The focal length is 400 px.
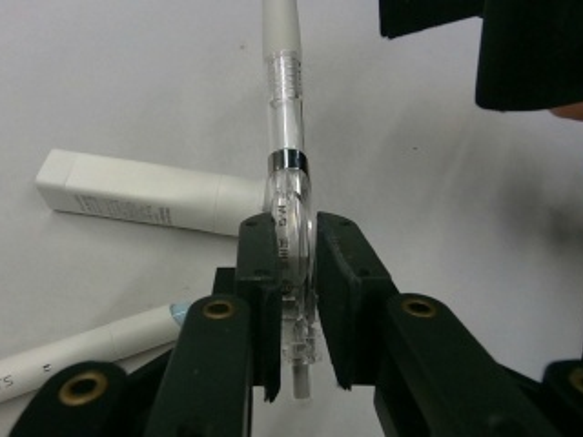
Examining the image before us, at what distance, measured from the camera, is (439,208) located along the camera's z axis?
0.202 m

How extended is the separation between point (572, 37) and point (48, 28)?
0.840ft

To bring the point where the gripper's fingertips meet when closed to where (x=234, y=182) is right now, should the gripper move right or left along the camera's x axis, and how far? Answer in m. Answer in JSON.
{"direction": "left", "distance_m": 0.024}

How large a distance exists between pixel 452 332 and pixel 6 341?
0.469ft

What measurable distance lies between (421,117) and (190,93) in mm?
134

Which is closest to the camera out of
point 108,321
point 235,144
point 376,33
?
point 108,321

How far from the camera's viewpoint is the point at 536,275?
190 mm

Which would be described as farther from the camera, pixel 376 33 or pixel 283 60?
pixel 376 33

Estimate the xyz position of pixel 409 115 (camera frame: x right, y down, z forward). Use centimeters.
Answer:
(6.8, -6.0, 23.7)

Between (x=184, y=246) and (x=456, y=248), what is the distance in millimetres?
124

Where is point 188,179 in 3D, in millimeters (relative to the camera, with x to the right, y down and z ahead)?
(-41, -16, 154)

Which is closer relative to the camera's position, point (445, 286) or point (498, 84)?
point (498, 84)

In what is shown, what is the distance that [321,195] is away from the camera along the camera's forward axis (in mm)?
192

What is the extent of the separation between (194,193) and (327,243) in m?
0.079

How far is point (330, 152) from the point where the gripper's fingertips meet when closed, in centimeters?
10.6

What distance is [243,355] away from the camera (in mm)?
56

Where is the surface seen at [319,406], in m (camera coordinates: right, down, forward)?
(0.010, 0.067, 0.140)

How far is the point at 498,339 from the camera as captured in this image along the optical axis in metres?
0.169

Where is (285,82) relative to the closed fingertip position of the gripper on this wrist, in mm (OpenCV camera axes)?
(-3, -42, -15)

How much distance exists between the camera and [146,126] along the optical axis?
0.639 feet

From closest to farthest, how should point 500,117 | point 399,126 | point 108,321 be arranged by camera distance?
point 108,321 → point 399,126 → point 500,117

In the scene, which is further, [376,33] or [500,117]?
[376,33]

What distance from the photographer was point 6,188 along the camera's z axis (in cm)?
16.1

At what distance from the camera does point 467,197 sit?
0.210 metres

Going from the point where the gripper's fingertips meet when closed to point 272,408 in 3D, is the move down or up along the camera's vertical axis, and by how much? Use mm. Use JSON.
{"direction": "down", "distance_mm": 58}

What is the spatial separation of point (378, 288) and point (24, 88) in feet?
0.694

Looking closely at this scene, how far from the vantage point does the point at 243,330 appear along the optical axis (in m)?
0.062
